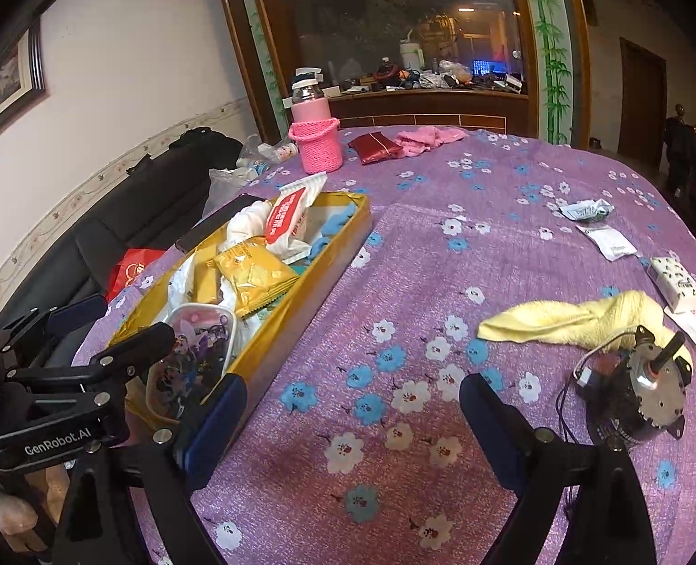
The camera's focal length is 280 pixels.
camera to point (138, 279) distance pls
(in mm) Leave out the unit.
358
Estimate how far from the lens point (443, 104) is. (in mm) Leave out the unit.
972
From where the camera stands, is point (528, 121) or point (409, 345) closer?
point (409, 345)
